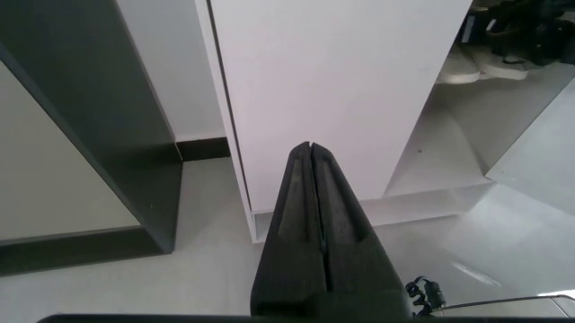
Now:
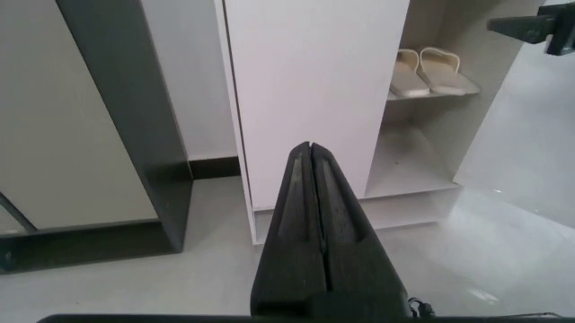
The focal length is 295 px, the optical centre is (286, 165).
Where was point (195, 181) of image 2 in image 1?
[185, 163]
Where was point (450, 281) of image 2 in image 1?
[470, 285]
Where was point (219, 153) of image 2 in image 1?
[210, 133]
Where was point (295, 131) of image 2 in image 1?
[305, 133]
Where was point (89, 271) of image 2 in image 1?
[70, 274]
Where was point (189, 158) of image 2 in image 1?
[176, 139]
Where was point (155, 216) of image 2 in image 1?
[137, 223]
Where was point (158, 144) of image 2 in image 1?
[133, 135]
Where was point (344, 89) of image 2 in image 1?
[374, 81]
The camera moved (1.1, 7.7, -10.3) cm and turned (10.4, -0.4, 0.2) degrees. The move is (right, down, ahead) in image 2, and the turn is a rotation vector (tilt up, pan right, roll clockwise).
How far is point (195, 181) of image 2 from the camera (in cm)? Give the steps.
Same point in image 1: (185, 163)
Lens distortion: small
Without the rotation = (185, 163) rotated by (-10.4, 0.4, -0.2) degrees = (186, 217)
Parallax in y = 217 - 181 = 36 px
Pixels from centre = 217 - 165 = 52 px
Depth = (focal length * move down - pixels from centre * move ahead) / parallax = (295 * 7.7 - 52 * (-10.3)) / 36 = (2271.5 - (-535.6)) / 36 = 2807.1 / 36 = 78.0 cm
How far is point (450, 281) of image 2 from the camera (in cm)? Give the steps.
Same point in image 1: (470, 285)
Lens distortion: small
Without the rotation = (470, 285) rotated by (-10.4, 0.4, -0.2) degrees = (492, 353)
Parallax in y = 353 - 281 = 72 px
Pixels from centre = 353 - 165 = 188 px
Depth = (focal length * move down - pixels from centre * move ahead) / parallax = (295 * 7.7 - 188 * (-10.3)) / 72 = (2271.5 - (-1936.4)) / 72 = 4207.9 / 72 = 58.4 cm
